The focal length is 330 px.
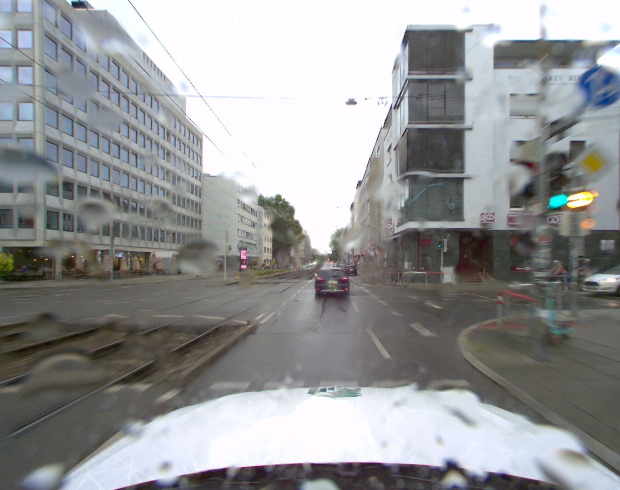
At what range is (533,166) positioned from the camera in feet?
15.5

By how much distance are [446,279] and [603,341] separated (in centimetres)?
1722

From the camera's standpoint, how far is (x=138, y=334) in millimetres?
8545

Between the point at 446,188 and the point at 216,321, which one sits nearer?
the point at 216,321

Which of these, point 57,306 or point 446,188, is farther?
point 446,188

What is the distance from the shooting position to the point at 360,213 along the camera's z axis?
2779 inches

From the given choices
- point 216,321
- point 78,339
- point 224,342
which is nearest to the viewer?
point 224,342

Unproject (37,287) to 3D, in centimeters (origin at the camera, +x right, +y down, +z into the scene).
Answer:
(-2180, 348, 2772)

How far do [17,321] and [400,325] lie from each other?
36.4ft

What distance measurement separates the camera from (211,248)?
231ft

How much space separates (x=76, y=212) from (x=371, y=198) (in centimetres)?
3266

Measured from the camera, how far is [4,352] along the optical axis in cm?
698

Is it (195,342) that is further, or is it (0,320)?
(0,320)

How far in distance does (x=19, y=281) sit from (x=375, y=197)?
38.1m

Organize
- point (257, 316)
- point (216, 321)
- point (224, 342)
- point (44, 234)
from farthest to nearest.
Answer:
point (44, 234)
point (257, 316)
point (216, 321)
point (224, 342)

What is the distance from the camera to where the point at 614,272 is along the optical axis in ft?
45.1

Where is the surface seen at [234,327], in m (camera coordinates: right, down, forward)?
(-1.95, 2.15, 8.66)

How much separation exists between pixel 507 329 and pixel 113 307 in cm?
1378

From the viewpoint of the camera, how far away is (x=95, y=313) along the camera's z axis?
455 inches

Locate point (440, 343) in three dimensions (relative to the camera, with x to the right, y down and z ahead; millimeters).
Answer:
(2533, 1878, 6101)

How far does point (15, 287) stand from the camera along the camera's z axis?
28.0 metres

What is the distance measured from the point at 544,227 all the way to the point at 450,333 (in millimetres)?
3203

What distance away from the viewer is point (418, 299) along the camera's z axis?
563 inches
